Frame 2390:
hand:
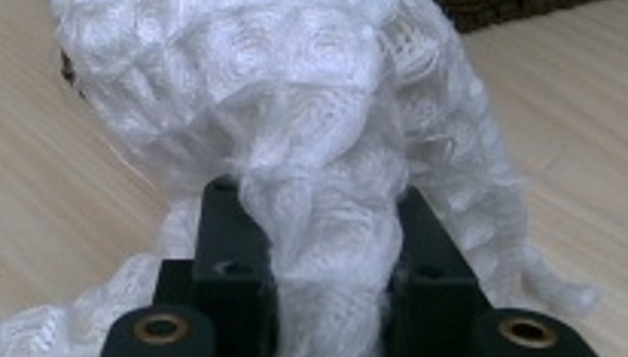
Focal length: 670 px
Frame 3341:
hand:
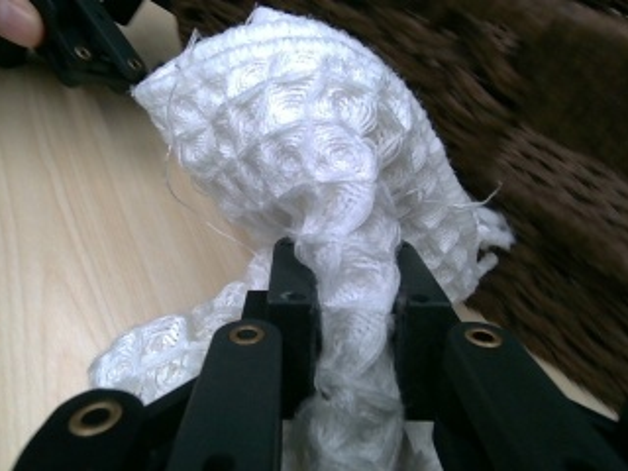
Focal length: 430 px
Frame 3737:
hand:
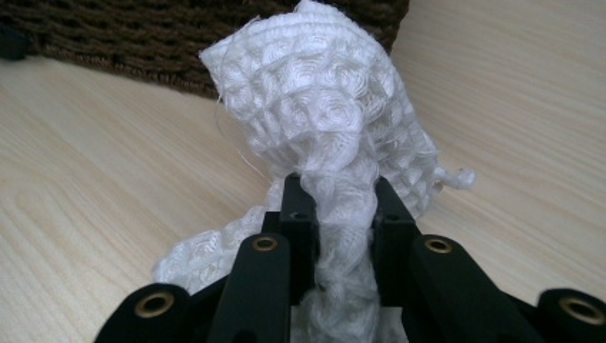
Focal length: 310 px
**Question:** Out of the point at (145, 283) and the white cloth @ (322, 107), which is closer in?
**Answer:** white cloth @ (322, 107)

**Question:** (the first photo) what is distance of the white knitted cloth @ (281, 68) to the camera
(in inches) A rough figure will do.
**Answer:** 3

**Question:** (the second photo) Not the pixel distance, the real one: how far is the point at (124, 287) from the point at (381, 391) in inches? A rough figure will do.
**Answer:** 5

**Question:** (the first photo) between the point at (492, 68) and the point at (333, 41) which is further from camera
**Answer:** point at (492, 68)

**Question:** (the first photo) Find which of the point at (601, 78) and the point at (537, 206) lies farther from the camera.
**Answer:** point at (601, 78)

